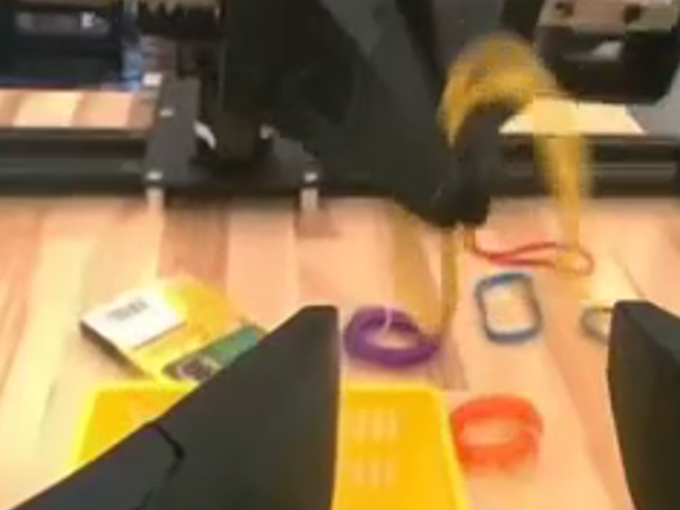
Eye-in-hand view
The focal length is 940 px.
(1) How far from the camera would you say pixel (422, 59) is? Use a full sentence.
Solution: In this image, the depth of pixel (422, 59) is roughly 184 mm.
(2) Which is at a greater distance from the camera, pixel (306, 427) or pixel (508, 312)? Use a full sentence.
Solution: Looking at pixel (306, 427) and pixel (508, 312), the one further back is pixel (508, 312).
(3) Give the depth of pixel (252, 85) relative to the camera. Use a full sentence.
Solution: The estimated depth of pixel (252, 85) from the camera is 214 mm.
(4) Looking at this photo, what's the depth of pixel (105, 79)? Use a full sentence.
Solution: The z-distance from the camera to pixel (105, 79) is 227 mm.
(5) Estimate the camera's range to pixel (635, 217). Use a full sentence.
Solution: Pixel (635, 217) lies at roughly 678 mm from the camera.
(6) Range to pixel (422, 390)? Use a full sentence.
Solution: Measured from the camera, pixel (422, 390) is 417 mm away.
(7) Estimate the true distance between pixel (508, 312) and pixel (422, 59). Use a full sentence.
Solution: The 3D distance between pixel (508, 312) and pixel (422, 59) comes to 399 mm.
